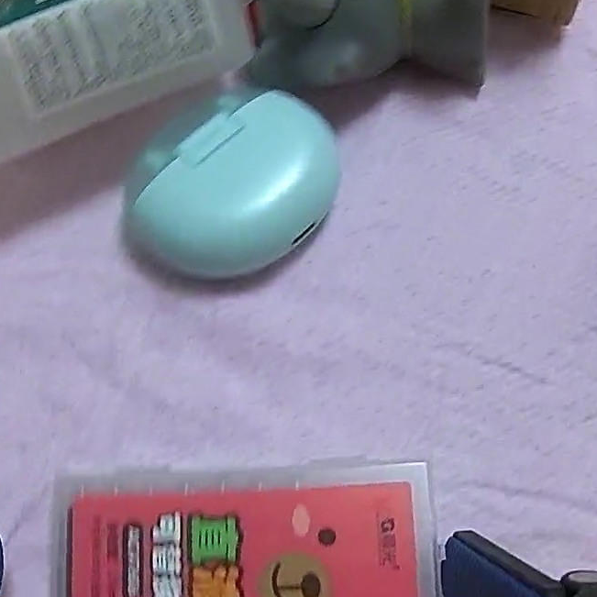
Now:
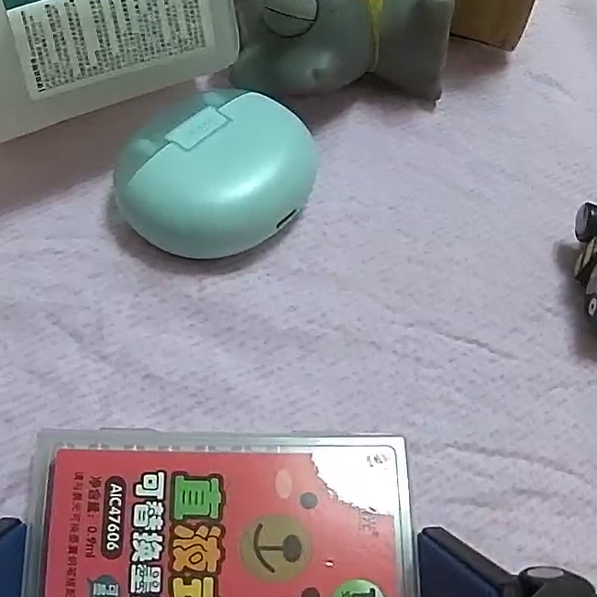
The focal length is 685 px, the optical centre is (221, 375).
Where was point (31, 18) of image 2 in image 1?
[22, 36]
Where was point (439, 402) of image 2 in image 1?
[462, 434]
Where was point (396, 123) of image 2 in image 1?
[435, 113]
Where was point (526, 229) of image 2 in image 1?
[573, 234]
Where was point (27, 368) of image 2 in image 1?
[42, 394]
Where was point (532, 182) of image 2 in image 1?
[583, 179]
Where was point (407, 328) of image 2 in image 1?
[433, 351]
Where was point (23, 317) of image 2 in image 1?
[38, 341]
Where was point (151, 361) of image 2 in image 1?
[163, 388]
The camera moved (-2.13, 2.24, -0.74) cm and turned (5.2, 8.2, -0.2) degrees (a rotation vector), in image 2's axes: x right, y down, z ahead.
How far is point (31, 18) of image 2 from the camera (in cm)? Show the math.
In image 1: (22, 36)
Lens distortion: too large to triangulate
Depth: about 15.6 cm
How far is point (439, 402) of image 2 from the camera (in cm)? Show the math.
In image 1: (462, 434)
Lens distortion: too large to triangulate
Depth: about 17.2 cm
